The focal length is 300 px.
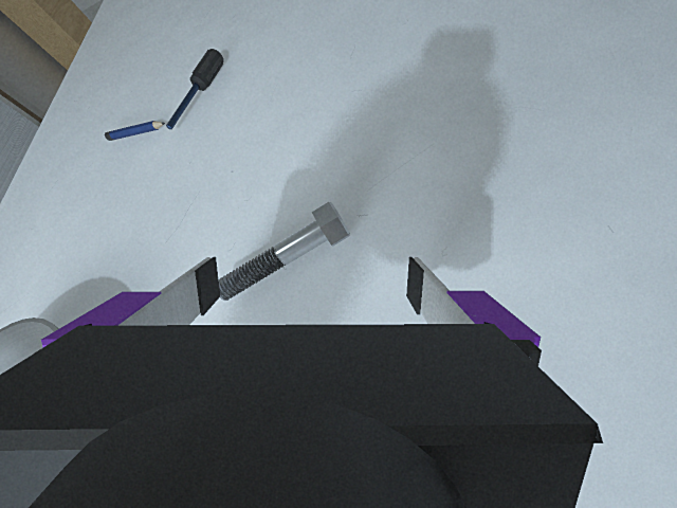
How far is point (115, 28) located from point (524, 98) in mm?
756

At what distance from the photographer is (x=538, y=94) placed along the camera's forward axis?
0.694 feet

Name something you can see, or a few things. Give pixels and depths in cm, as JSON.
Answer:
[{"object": "screwdriver", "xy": [199, 80], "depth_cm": 35.1}, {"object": "pencil", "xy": [133, 130], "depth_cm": 36.2}, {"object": "bolt", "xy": [286, 251], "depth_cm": 19.7}]

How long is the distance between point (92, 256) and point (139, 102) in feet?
0.79

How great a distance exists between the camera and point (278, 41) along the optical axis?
36.3 centimetres

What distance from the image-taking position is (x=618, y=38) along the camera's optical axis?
0.21 metres

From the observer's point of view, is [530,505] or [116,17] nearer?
[530,505]

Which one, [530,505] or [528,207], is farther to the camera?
[528,207]

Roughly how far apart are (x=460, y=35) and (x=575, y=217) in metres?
0.20

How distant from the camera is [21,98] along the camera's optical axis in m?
1.38

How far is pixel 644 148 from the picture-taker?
0.566 ft

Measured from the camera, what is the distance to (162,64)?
1.454ft

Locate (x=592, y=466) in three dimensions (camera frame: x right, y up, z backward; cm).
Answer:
(10.3, -8.6, -12.3)

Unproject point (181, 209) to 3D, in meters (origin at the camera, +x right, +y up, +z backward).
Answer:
(-0.144, 0.041, -0.280)

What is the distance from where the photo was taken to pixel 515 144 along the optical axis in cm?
20.0

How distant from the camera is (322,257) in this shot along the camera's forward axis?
208 millimetres

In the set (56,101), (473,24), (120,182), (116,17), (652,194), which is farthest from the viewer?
(116,17)

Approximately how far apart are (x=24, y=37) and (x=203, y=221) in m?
2.10
